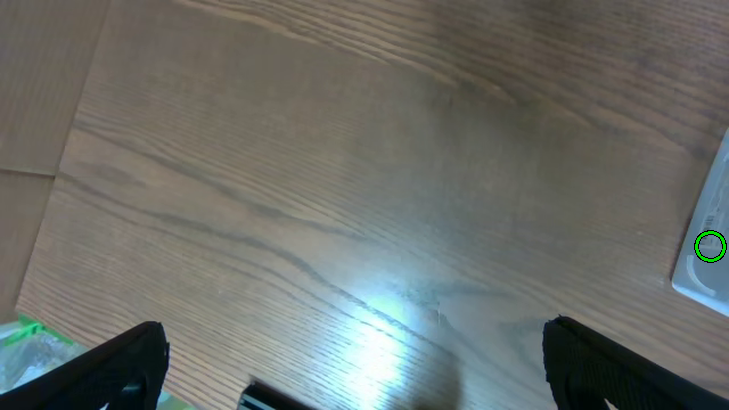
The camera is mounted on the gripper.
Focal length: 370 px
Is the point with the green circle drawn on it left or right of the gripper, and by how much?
About 31 centimetres to the right, I think.

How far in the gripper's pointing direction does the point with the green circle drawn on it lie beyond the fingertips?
About 22 centimetres along the axis.

